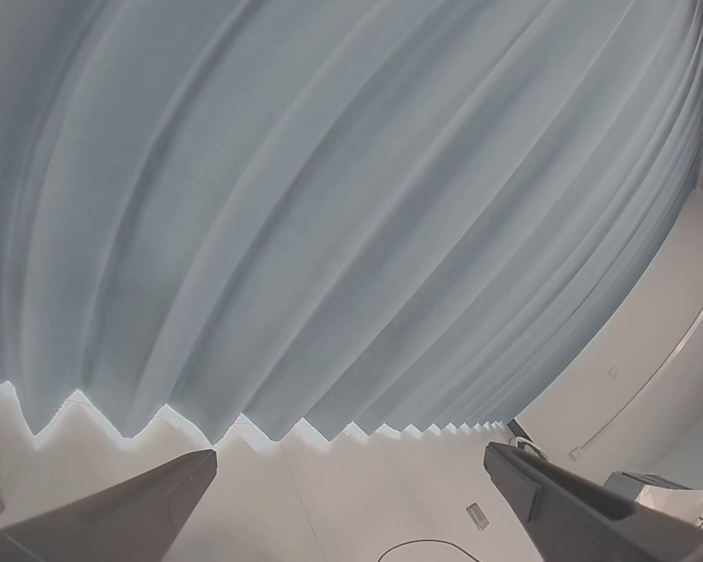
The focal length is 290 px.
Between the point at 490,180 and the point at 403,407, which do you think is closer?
the point at 490,180

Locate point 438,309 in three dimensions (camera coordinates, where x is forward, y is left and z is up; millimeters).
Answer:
(701, -215, -68)

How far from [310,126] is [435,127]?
0.593 feet

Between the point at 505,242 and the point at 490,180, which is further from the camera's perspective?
the point at 505,242

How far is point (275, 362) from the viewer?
50.3cm

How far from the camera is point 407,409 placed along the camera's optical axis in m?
1.04

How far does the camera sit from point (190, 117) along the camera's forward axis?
1.028 feet

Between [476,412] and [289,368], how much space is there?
50.28 inches

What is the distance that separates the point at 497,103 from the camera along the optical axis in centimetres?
48.0

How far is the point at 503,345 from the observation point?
41.10 inches

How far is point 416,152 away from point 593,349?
2.38 metres

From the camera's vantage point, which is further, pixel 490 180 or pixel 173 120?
pixel 490 180

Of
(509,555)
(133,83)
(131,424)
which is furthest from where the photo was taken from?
(509,555)

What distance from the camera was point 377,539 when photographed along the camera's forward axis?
616 mm

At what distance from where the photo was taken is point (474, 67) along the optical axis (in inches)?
14.61

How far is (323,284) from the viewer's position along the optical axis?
0.46m

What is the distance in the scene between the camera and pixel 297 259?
18.20 inches

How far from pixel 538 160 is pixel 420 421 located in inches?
41.92

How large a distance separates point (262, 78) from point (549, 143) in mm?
655

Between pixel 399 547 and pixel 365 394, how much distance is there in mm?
480

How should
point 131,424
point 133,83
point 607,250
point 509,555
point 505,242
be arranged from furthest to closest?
point 607,250 > point 509,555 > point 505,242 > point 131,424 > point 133,83

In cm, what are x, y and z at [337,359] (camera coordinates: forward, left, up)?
(61.1, 3.1, -16.9)

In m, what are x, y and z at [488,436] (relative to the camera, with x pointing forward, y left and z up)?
(1.649, -0.914, -1.009)
